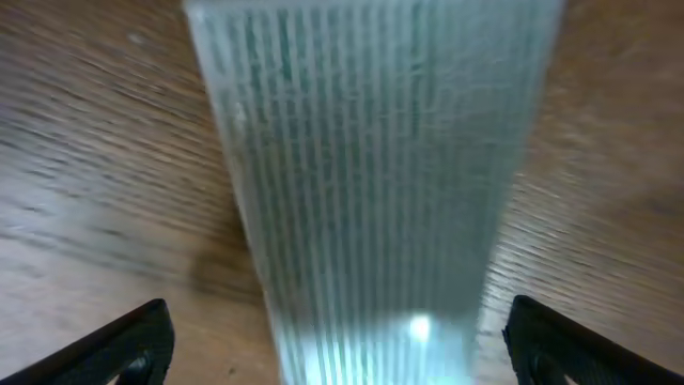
- At what distance from the camera does point (356, 244) appear (mm)? Leave out the unit.
= 94
- Depth reading at the packet at pixel (374, 182) (mm)? Leave out the unit.
= 86
- Which of point (340, 17) and point (16, 276) is at the front, depth-wise?
= point (340, 17)
- If I'm looking through this camera, how far away is point (607, 195) (mm)? Leave out the unit.
= 96
